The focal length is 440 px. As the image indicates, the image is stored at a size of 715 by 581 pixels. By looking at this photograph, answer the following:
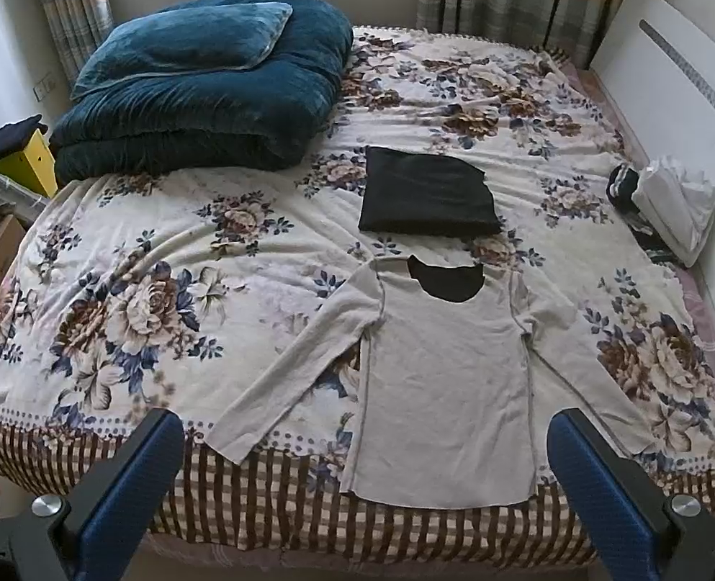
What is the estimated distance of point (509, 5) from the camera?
1487 mm

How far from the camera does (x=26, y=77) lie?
164.2 cm

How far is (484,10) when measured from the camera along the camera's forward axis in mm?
1555

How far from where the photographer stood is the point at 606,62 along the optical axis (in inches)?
57.46

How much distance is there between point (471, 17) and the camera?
1.56 meters

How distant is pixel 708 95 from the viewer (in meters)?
0.88

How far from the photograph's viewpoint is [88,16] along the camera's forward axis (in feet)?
5.36

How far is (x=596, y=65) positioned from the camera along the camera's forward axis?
1.54m
